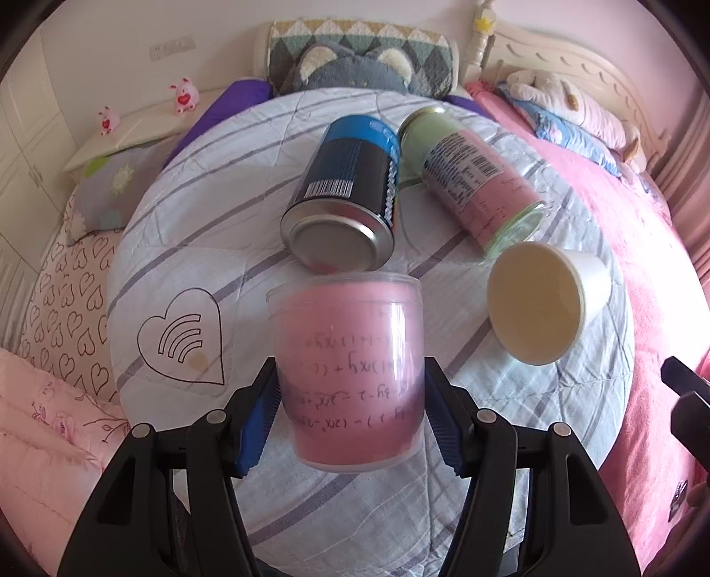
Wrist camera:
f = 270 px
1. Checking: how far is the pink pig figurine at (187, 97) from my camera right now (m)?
roughly 0.752 m
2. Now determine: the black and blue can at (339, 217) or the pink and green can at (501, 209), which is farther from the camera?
the pink and green can
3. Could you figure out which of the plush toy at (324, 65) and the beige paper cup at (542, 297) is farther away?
the plush toy
